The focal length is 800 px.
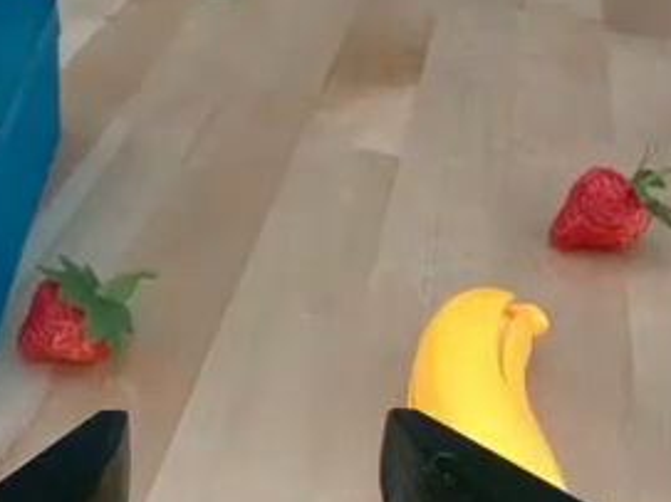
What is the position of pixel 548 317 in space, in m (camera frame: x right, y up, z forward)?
(0.074, -0.025, 0.306)

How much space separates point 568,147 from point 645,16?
16.4 centimetres

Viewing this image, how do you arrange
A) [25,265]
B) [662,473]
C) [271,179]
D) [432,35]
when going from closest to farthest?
[662,473]
[25,265]
[271,179]
[432,35]

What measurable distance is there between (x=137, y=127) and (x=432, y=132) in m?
0.141

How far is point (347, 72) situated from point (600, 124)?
0.126 metres

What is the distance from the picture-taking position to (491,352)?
9.67 inches

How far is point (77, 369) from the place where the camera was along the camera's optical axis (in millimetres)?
261

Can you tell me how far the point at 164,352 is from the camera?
0.271 metres

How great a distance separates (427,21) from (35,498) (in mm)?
457

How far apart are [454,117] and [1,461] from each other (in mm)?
274

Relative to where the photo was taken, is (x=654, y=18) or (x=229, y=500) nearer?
(x=229, y=500)

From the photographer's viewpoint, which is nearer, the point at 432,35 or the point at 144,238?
the point at 144,238

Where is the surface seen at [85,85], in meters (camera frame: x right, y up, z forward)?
(-0.133, 0.088, 0.416)

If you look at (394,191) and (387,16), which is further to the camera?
(387,16)

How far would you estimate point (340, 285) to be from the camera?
12.15 inches

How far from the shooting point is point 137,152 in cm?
36.9

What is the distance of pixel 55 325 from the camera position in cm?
25.0

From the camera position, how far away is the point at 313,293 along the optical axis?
11.94 inches

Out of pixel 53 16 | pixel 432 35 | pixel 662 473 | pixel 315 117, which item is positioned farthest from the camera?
pixel 432 35

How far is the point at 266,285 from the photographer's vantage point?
304mm

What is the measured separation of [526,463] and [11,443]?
0.492ft

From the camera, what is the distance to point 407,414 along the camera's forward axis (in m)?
0.106

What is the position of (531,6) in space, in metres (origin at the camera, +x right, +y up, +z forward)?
(0.112, 0.145, 0.519)
